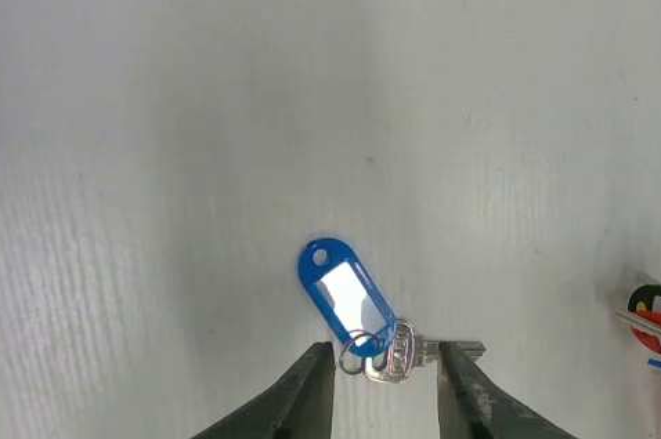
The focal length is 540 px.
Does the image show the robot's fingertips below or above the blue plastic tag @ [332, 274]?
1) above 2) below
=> 2
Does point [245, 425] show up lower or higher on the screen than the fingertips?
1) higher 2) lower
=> 2
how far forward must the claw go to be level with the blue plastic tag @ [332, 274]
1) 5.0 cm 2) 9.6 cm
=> 1
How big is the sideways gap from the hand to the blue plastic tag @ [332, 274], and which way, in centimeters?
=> left: 1.9 cm
